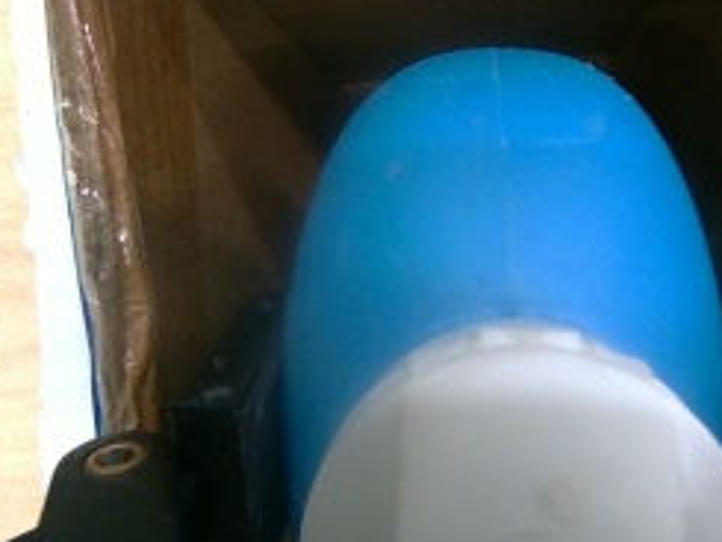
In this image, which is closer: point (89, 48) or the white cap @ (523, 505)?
white cap @ (523, 505)
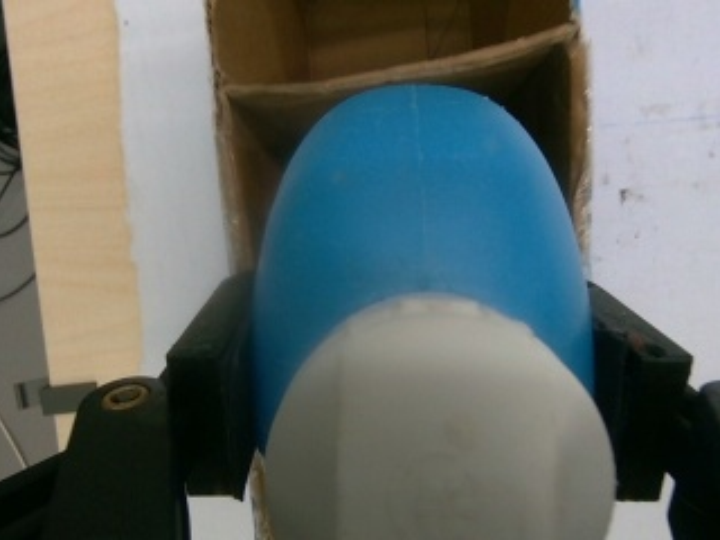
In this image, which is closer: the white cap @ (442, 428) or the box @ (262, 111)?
white cap
